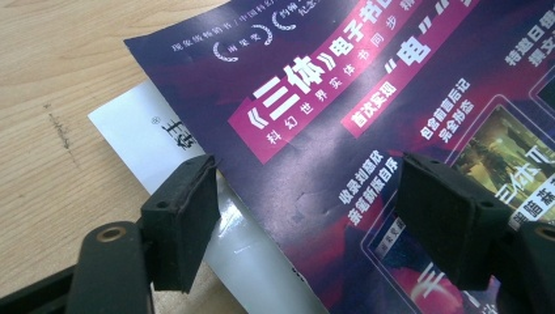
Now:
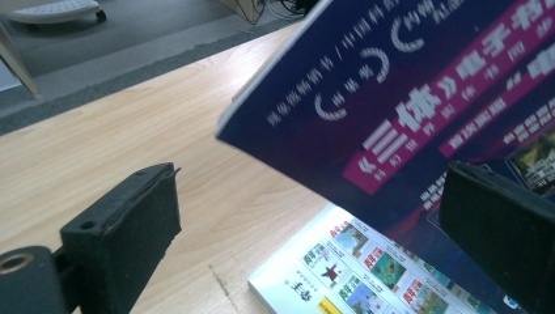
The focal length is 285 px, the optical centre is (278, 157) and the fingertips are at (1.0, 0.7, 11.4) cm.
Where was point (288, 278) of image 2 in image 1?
[159, 115]
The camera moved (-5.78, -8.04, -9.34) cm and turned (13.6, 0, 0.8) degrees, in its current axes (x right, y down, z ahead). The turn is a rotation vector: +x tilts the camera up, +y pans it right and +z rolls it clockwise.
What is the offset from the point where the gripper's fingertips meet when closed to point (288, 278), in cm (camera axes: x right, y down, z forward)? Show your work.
Same point in image 1: (159, 115)
Lens distortion: small
With the camera's turn undone = (159, 115) rotated by (-13.6, 0, -0.8) degrees = (160, 185)
Disparity in x = 160 - 288 = -128 px
Pixels from centre = 160 - 278 = -118 px
Depth = (focal length × move right - pixels from centre × move ahead) / disparity = (285 × (-5.78) - (-118) × (-9.34)) / (-128) = (-1647.3 - 1102.12) / (-128) = -2749.42 / (-128) = 21.5 cm
Right of the camera = (x - centre x) × depth / focal length = (288 - 278) × 21.5 / 285 = 0.8 cm
Down from the camera = (y - centre y) × depth / focal length = (278 - 157) × 21.5 / 285 = 9.1 cm
Offset = (right, down, depth) - fingertips = (0.8, 9.1, 21.5) - (1.0, 0.7, 11.4) = (-0.2, 8.4, 10.1) cm
Between the fingers? no
